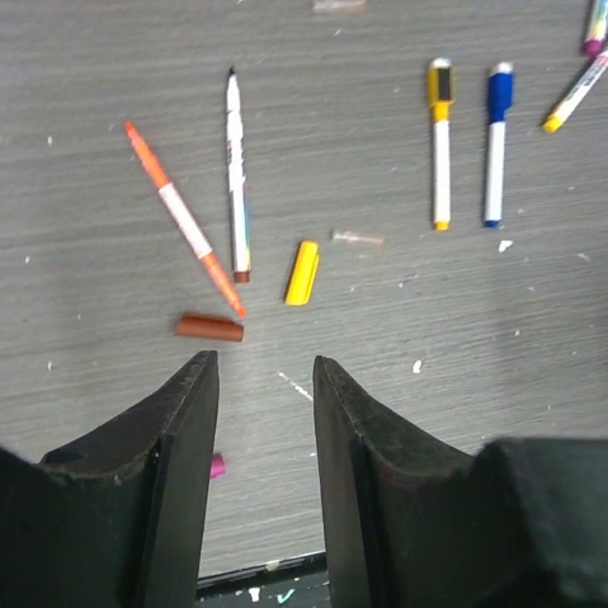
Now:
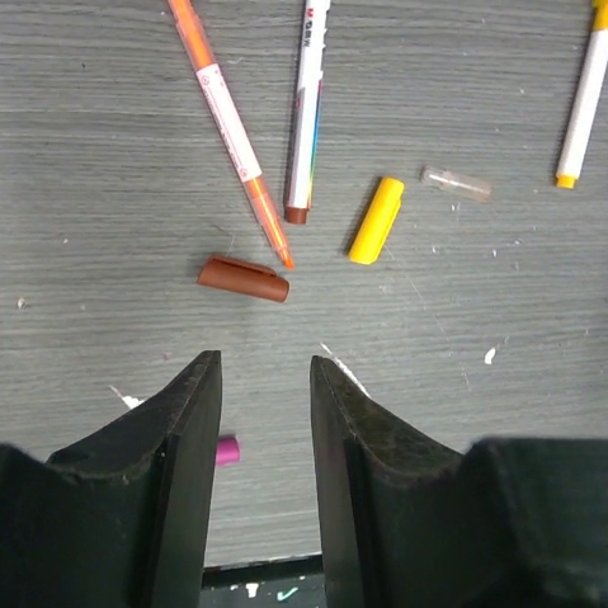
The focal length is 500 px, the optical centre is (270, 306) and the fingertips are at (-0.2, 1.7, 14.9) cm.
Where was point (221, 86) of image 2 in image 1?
[176, 197]
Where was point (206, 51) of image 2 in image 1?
[163, 176]
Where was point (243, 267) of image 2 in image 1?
[208, 319]
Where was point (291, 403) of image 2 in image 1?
[262, 422]
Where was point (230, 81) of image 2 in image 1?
[181, 193]
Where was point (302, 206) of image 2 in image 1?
[245, 269]
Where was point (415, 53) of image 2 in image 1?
[310, 156]
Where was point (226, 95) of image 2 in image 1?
[180, 202]
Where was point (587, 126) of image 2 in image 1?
[446, 184]
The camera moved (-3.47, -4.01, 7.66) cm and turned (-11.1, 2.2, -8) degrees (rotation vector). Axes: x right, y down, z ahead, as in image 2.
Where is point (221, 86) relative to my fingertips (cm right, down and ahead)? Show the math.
In image 1: (176, 197)
Lens distortion: small
With the camera's turn undone = (176, 197) rotated by (11.1, -2.2, 8) degrees = (173, 74)
Shift in x = 173 - 221 = -48 px
Pixels from centre = 173 - 270 = -97 px
Depth = (focal length * move right - pixels from centre * move ahead) / shift = (500 * (-3.47) - (-97) * 7.66) / (-48) = (-1735 - (-743.02)) / (-48) = -991.98 / (-48) = 20.7 cm
Right of the camera = (x - centre x) * depth / focal length = (221 - 270) * 20.7 / 500 = -2.0 cm
Down from the camera = (y - centre y) * depth / focal length = (86 - 306) * 20.7 / 500 = -9.1 cm
Offset = (right, down, depth) - fingertips = (-2.0, -9.1, 20.7) - (-0.2, 1.7, 14.9) = (-1.8, -10.8, 5.8) cm
Would closing now pinch that exact spot? no
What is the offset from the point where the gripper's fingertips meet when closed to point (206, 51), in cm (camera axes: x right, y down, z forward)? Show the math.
In image 1: (163, 176)
Lens distortion: small
With the camera's turn undone = (163, 176) rotated by (11.1, -2.2, 8) degrees = (162, 47)
Shift in x = 162 - 206 = -44 px
Pixels from centre = 162 - 270 = -108 px
Depth = (focal length * move right - pixels from centre * move ahead) / shift = (500 * (-3.47) - (-108) * 7.66) / (-44) = (-1735 - (-827.28)) / (-44) = -907.72 / (-44) = 20.6 cm
Right of the camera = (x - centre x) * depth / focal length = (206 - 270) * 20.6 / 500 = -2.6 cm
Down from the camera = (y - centre y) * depth / focal length = (51 - 306) * 20.6 / 500 = -10.5 cm
Offset = (right, down, depth) - fingertips = (-2.6, -10.5, 20.6) - (-0.2, 1.7, 14.9) = (-2.4, -12.2, 5.7) cm
Would closing now pinch that exact spot? no
